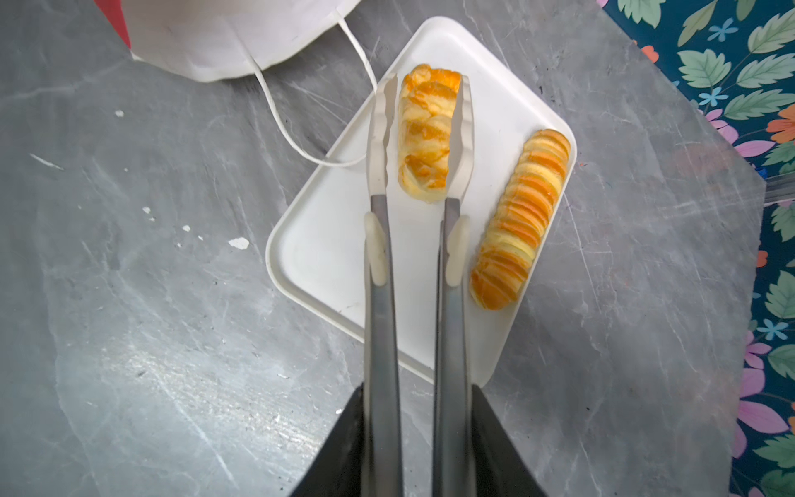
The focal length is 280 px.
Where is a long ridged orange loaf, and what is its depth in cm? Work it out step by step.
Pixel: (517, 226)
Edge pixels: (484, 308), (556, 131)
Span in the image = √((556 − 484)² + (308 − 131)²) = 191 px
Actual span ≈ 19.7 cm
Depth = focal length × actual span / span in the image = 280 × 19.7 / 191 = 28.9 cm
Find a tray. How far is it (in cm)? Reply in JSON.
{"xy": [316, 242], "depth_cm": 23.3}
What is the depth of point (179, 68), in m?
0.20
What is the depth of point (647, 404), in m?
0.33
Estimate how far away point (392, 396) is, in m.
0.07
